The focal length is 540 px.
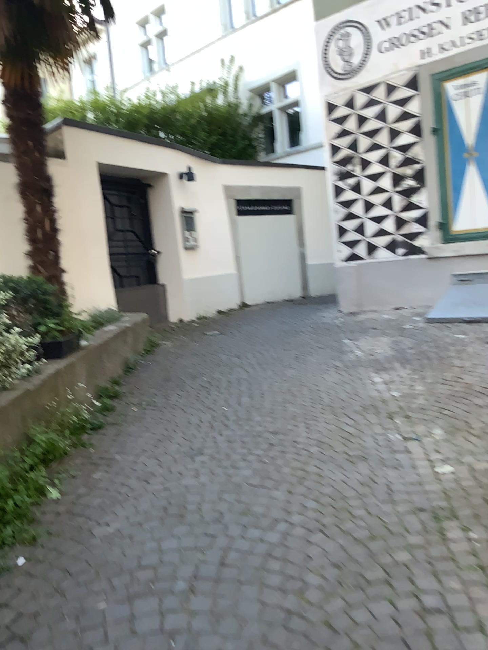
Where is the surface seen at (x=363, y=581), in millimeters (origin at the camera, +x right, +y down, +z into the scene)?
(411, 899, 1850)

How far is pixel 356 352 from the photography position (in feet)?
16.4

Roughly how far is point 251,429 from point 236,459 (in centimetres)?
44

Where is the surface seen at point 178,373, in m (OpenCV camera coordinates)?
(-0.58, 0.49, 4.83)

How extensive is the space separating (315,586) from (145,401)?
2407 mm

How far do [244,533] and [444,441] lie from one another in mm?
1331

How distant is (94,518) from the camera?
7.76 feet

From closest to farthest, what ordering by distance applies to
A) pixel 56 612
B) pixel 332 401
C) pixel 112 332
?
pixel 56 612, pixel 332 401, pixel 112 332

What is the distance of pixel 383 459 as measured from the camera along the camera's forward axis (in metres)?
2.77

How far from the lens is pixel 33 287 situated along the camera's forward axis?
3.92 meters

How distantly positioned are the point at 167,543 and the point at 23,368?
5.25 ft

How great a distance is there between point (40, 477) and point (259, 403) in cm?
159

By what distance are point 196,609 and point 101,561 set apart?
48 cm

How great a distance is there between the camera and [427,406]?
137 inches

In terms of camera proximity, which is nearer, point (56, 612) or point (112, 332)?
point (56, 612)

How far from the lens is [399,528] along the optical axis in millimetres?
2154

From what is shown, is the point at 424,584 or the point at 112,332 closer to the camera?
the point at 424,584

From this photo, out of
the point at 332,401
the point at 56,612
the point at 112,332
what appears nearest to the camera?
the point at 56,612

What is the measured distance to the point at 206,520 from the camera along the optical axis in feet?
7.48

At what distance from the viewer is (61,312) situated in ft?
13.0

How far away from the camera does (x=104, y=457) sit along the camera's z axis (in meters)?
3.00

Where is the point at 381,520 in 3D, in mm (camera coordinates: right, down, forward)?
(564, 827, 2215)
